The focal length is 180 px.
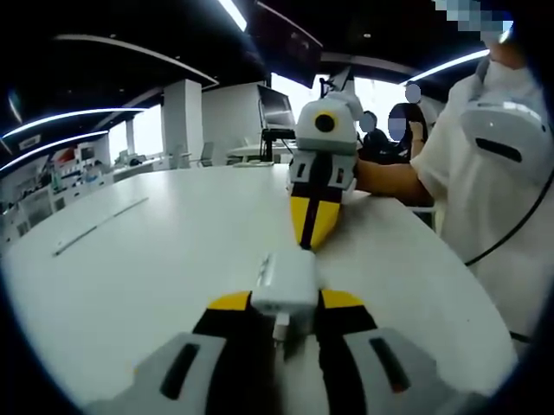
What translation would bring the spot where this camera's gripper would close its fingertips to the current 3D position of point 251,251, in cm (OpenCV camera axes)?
(-2.7, -0.5, 5.6)

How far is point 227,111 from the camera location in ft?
14.398

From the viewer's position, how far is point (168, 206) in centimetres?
31.3

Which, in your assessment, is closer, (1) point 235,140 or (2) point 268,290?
(2) point 268,290

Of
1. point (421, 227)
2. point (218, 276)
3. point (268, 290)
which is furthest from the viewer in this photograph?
point (421, 227)

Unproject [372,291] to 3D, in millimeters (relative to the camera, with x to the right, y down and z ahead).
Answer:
(71, 66, 117)

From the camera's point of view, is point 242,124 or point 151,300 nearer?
point 151,300

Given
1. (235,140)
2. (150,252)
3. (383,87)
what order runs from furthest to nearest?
1. (383,87)
2. (235,140)
3. (150,252)

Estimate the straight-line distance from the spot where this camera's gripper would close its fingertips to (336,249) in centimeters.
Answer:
7.9

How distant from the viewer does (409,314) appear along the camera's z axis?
88 mm

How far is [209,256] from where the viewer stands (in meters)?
0.170

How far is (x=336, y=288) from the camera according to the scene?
0.414ft

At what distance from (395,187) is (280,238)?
0.261 m

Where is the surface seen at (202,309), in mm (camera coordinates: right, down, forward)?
(-56, 74, 107)

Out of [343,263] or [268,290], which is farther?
[343,263]

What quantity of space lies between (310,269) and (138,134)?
7207 millimetres

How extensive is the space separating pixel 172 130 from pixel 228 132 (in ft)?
5.281

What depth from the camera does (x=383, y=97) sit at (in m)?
3.509

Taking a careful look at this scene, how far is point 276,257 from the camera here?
0.113 meters

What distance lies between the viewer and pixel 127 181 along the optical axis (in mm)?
667

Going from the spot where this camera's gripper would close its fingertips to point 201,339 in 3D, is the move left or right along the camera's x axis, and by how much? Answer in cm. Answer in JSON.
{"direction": "left", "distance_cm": 3.1}

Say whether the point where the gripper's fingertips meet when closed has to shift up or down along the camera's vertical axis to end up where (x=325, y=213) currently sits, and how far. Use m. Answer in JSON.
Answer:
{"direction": "up", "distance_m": 0.044}

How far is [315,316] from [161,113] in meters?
6.508

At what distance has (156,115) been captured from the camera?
14.420 ft

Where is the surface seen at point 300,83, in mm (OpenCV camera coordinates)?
(117, -709, 871)

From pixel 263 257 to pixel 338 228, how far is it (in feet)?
0.329

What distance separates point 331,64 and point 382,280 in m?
4.712
